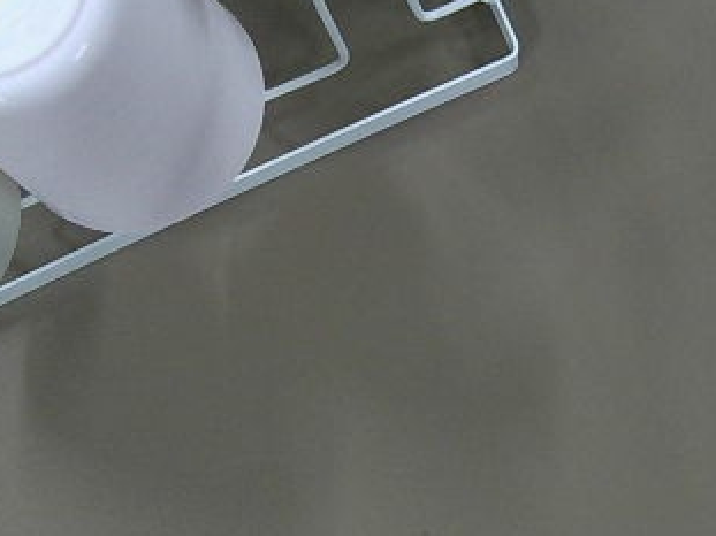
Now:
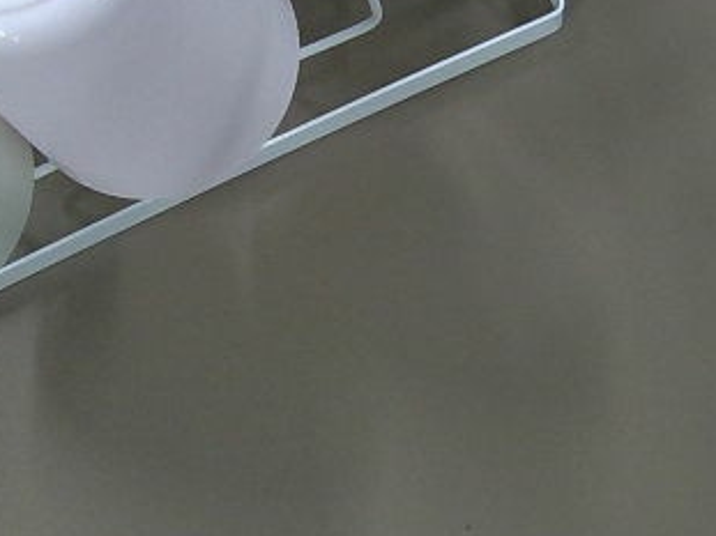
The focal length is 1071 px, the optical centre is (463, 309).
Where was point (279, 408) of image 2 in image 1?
[251, 422]
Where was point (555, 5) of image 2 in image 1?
[511, 49]
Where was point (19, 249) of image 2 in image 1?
[10, 273]
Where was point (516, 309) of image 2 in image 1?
[472, 331]
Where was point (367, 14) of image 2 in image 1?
[334, 57]
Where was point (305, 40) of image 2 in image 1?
[273, 82]
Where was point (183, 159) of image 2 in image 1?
[155, 199]
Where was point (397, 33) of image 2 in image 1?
[363, 73]
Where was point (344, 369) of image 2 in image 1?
[311, 386]
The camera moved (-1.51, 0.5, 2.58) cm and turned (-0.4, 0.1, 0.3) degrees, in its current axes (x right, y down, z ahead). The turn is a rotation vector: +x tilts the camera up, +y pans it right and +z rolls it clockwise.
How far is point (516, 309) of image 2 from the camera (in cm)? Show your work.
Same point in image 1: (472, 331)
Lens distortion: small
Without the rotation = (472, 331) rotated by (0.4, -0.1, -0.3) degrees = (470, 323)
Shift in x = 470 - 516 = -46 px
Pixels from centre = 470 - 463 = 7 px
Depth = (focal length * move right - pixels from centre * move ahead) / shift = (1071 * (-1.51) - 7 * 2.58) / (-46) = (-1617.21 - 18.06) / (-46) = -1635.27 / (-46) = 35.5 cm
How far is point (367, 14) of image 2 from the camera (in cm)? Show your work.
Same point in image 1: (334, 57)
Lens distortion: small
Without the rotation = (334, 57) rotated by (0.4, -0.1, -0.3) degrees = (331, 50)
Shift in x = 331 - 367 = -36 px
Pixels from centre = 331 - 463 = -132 px
Depth = (focal length * move right - pixels from centre * move ahead) / shift = (1071 * (-1.51) - (-132) * 2.58) / (-36) = (-1617.21 - (-340.56)) / (-36) = -1276.65 / (-36) = 35.5 cm
